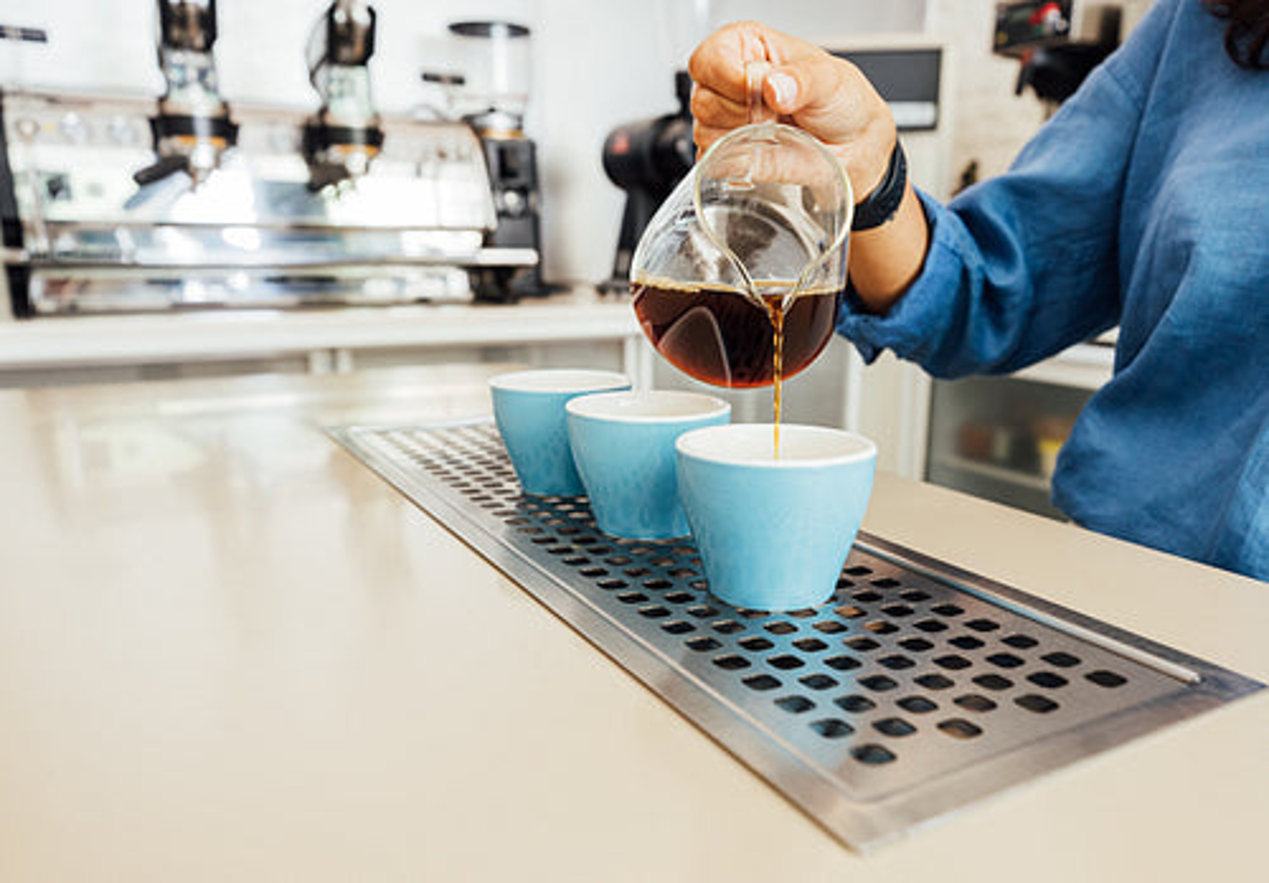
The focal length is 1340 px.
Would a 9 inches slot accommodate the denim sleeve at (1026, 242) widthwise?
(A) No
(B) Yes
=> B
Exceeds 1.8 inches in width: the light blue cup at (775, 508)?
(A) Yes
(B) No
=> A
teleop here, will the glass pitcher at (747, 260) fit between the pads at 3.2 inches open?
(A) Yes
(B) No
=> B
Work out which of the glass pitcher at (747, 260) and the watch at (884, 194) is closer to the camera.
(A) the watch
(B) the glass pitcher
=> B
